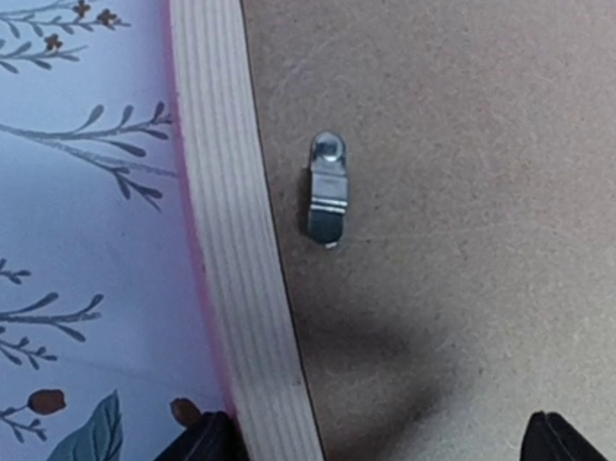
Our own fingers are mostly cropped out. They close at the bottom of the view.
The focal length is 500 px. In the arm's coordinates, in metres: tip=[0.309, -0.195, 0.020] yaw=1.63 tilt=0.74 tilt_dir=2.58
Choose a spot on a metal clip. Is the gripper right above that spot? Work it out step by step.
Metal clip: at (327, 158)
Where the gripper would land: (355, 423)
Offset right in the image ≈ -0.006 m
Offset up in the image ≈ 0.060 m
Image right, in the arm's axes = (cos(yaw), sin(yaw)) = (cos(1.63), sin(1.63)) = (-0.059, 0.998)
Image up, in the arm's axes = (-sin(yaw), cos(yaw)) = (-0.998, -0.059)
Move = offset right × image right + offset up × image up = -0.006 × (-0.059, 0.998) + 0.060 × (-0.998, -0.059) = (-0.060, -0.010) m
New position = tip + move = (0.309, -0.195) + (-0.060, -0.010) = (0.249, -0.205) m
Length of the move = √((-0.060)² + (-0.010)²) = 0.061 m
Lined up (within 0.02 m)? 0.061 ≥ 0.02, so no
